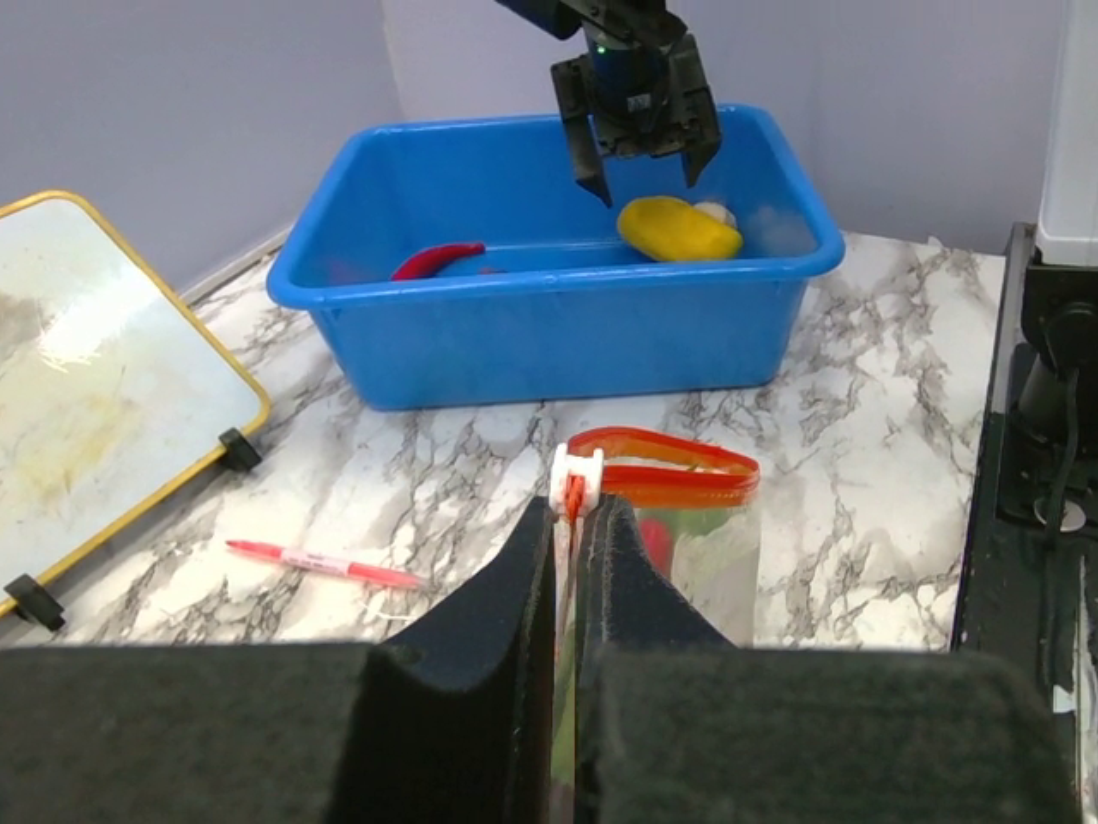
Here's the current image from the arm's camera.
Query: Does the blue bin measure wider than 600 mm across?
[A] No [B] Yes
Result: A
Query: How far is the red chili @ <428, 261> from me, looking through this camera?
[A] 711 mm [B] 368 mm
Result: A
